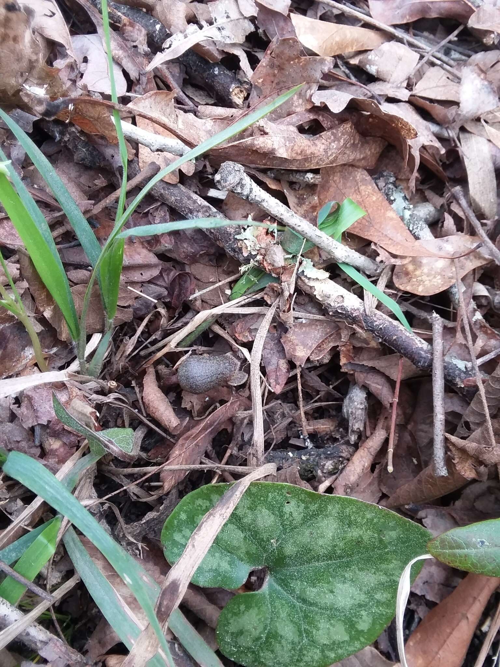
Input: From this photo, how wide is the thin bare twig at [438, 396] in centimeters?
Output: ~0.4 cm.
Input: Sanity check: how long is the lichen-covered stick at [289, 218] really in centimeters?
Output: ~7.4 cm.
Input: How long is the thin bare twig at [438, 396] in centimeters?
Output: ~6.2 cm.
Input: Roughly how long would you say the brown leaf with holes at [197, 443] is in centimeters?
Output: ~4.5 cm.
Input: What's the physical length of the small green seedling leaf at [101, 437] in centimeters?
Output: ~3.3 cm.
